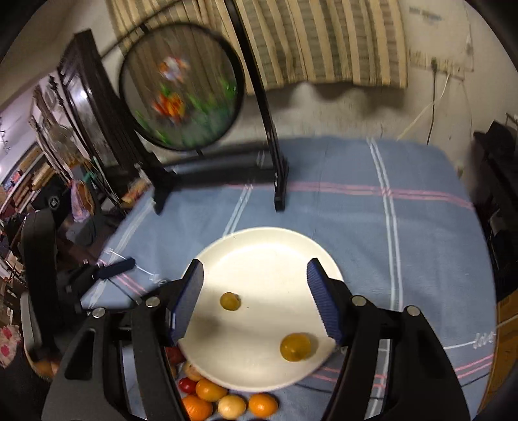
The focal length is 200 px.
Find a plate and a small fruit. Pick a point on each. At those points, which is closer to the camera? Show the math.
Plate: at (259, 253), depth: about 33.3 cm
Small fruit: at (230, 301), depth: about 27.2 cm
Depths: 27.2 < 33.3
Answer: small fruit
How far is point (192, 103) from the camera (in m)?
0.335
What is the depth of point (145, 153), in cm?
45.4
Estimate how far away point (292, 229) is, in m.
0.364
